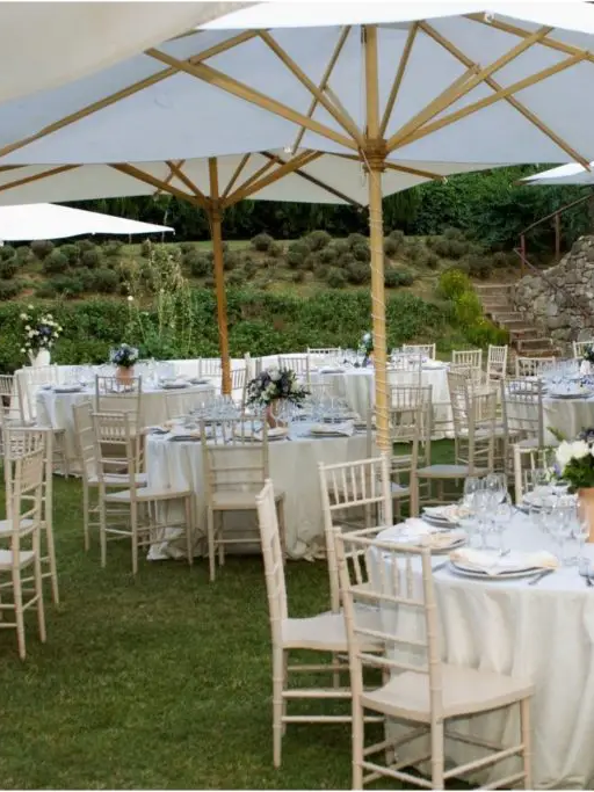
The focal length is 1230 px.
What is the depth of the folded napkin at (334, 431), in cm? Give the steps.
Edges: (310, 430), (354, 430)
Real size ≈ 31.4 cm
Size in the image = 354 - 310 = 44 px
Distance from the camera = focal length * real size / size in the image = 1230 * 31.4 / 44 = 877.8 cm
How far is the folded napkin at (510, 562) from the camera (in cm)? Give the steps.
Edges: (448, 560), (558, 566)
Real size ≈ 40.4 cm
Size in the image = sqrt((558 - 448)^2 + (566 - 560)^2) = 110 px
Distance from the camera = focal length * real size / size in the image = 1230 * 40.4 / 110 = 451.7 cm
